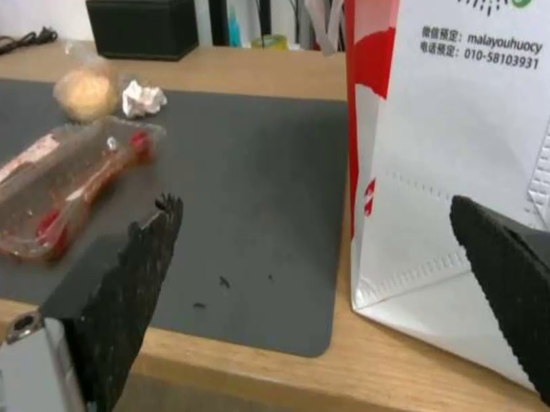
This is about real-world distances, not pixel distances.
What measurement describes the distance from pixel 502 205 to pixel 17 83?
0.822 m

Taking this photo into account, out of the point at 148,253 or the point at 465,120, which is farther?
the point at 465,120

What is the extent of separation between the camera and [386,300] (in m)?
0.250

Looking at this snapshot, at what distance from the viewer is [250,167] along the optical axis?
0.428 metres

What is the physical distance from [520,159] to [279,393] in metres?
0.189

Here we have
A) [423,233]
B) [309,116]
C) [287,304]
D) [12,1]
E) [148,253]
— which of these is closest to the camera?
[148,253]

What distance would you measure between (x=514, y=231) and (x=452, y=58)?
0.112 meters

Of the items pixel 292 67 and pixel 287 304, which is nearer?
pixel 287 304

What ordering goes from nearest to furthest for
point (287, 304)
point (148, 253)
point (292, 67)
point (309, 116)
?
point (148, 253) < point (287, 304) < point (309, 116) < point (292, 67)

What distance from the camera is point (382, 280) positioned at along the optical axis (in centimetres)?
24.8

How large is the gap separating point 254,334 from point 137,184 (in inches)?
9.32

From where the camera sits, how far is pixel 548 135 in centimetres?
16.0

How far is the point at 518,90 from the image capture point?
0.162m

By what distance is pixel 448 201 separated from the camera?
19.9 centimetres

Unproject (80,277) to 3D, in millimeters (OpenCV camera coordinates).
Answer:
(-47, 13, 82)

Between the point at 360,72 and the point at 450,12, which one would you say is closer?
the point at 450,12

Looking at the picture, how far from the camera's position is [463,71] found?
175mm

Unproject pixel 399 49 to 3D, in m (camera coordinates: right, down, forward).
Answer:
(0.074, -0.070, 0.193)

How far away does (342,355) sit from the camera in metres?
0.245

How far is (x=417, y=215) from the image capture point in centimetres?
21.5

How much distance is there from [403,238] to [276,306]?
0.370 ft

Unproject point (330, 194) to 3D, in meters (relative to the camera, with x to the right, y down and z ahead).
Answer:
(0.065, -0.010, 0.381)

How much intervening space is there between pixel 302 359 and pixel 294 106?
0.375 m
